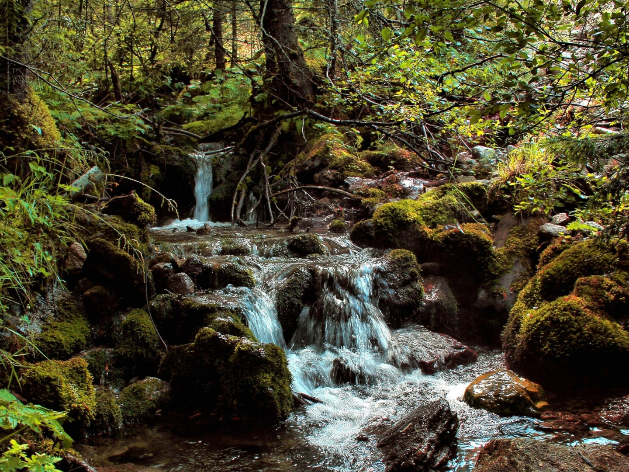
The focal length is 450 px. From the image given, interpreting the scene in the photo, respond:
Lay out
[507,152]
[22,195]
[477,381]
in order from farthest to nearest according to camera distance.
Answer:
[507,152] > [477,381] > [22,195]

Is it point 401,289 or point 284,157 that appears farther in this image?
point 284,157

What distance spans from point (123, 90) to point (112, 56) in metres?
1.55

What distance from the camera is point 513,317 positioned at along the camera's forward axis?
562 cm

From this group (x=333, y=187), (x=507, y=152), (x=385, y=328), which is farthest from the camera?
(x=333, y=187)

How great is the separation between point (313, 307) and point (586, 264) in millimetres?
3300

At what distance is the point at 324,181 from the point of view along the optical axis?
9521 mm

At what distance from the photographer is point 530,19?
2.65 metres

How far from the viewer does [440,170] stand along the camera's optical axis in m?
9.03

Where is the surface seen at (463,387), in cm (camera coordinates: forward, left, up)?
(498, -161, -164)

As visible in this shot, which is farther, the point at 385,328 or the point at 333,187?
the point at 333,187

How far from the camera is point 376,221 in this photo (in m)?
7.43

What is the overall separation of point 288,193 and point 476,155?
12.6 feet

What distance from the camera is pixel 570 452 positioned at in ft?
9.89

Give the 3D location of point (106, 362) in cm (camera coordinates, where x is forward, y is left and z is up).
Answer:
(436, 205, -124)

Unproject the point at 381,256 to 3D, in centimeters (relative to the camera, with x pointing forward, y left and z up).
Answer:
(704, -102, -32)

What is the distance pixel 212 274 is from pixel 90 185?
2.20 metres

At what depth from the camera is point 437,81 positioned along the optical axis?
15.1ft

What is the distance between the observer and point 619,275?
5205mm

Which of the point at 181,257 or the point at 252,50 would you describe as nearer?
the point at 181,257

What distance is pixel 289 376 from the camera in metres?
4.45

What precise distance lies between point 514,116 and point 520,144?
14.0 feet

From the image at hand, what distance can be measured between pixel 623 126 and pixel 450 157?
5550 mm
